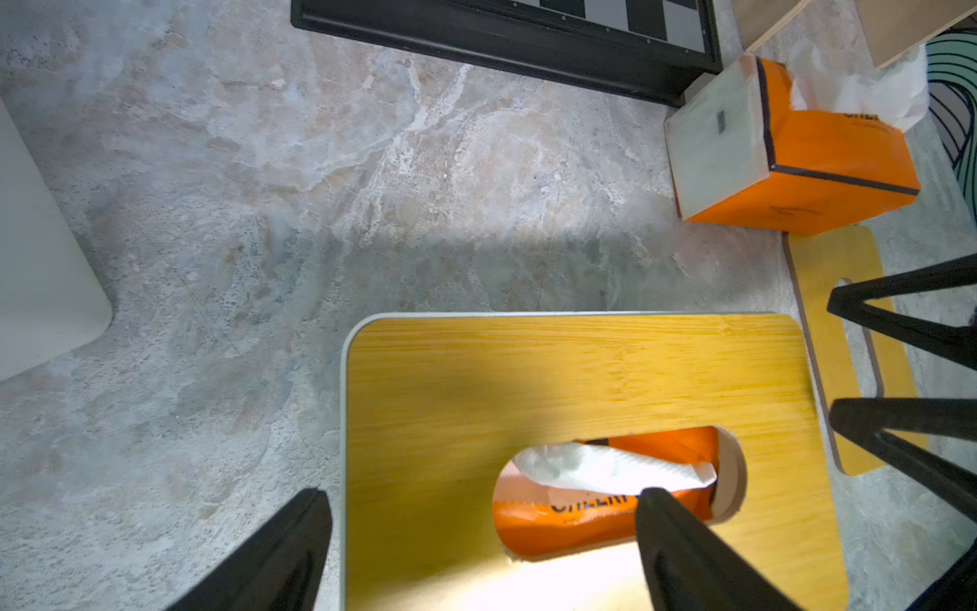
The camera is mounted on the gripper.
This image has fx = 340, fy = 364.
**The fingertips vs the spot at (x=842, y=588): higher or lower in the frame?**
higher

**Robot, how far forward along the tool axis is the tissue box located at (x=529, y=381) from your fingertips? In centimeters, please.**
about 5.1 centimeters

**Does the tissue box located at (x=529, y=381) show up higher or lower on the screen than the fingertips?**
higher

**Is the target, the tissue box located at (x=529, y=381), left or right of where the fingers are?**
right

